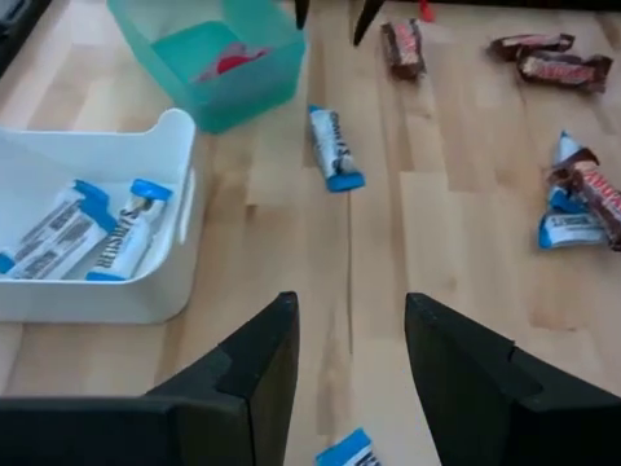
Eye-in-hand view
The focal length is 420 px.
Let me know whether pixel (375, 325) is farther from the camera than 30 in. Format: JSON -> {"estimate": false}
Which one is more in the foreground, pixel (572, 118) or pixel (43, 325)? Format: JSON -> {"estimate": "pixel (43, 325)"}
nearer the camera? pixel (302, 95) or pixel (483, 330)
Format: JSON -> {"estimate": "pixel (483, 330)"}
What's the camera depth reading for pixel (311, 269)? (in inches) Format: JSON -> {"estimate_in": 12.8}
